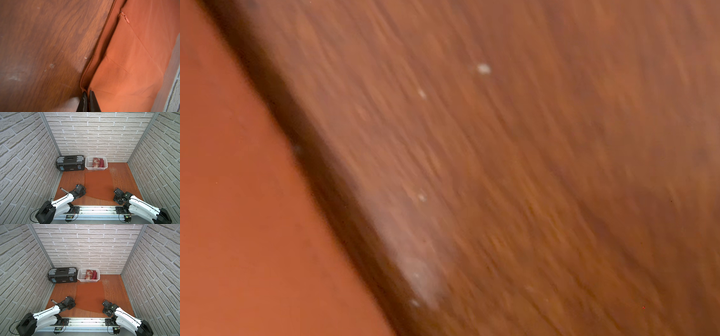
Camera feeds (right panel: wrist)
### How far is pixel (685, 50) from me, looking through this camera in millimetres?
62 millimetres

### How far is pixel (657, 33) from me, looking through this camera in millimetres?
63 millimetres

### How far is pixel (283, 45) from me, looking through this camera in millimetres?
77 millimetres

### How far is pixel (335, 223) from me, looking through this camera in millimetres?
84 millimetres

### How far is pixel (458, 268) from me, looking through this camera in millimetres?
79 millimetres

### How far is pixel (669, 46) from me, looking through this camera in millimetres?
63 millimetres

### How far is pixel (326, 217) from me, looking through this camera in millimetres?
84 millimetres

